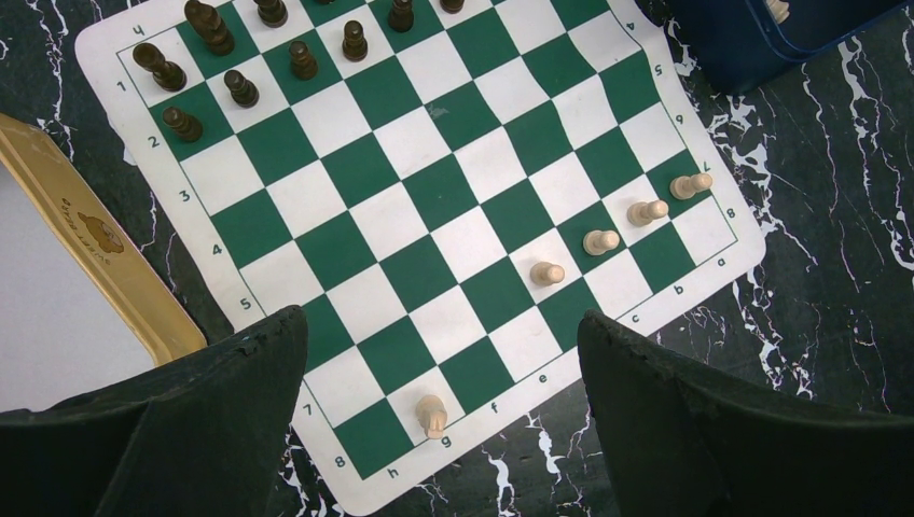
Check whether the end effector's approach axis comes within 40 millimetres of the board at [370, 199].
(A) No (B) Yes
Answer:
A
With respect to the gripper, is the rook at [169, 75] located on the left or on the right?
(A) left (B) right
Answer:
A
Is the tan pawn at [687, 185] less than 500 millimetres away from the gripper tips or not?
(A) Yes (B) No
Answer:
A
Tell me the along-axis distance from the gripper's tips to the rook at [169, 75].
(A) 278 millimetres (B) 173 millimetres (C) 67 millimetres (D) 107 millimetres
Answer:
B
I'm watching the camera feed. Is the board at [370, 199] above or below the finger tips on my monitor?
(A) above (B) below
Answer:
A
